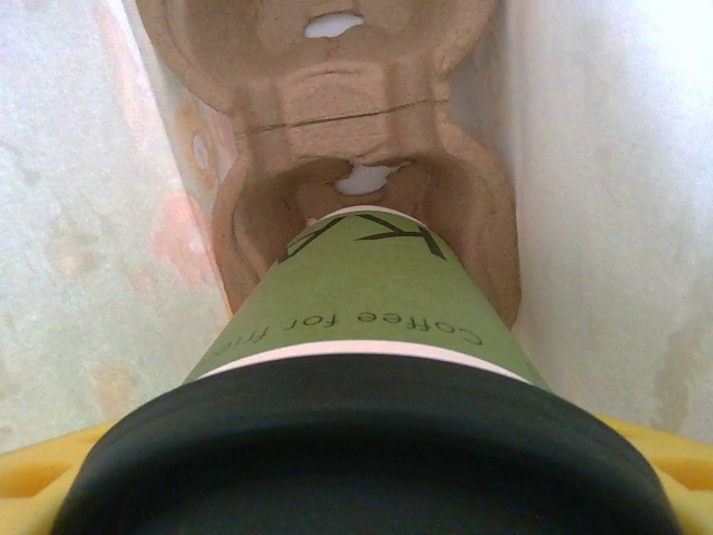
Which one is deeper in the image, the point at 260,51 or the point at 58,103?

The point at 58,103

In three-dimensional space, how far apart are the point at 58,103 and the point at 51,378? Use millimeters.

150 mm

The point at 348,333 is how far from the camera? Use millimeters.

65 mm

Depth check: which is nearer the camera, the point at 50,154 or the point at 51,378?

The point at 50,154

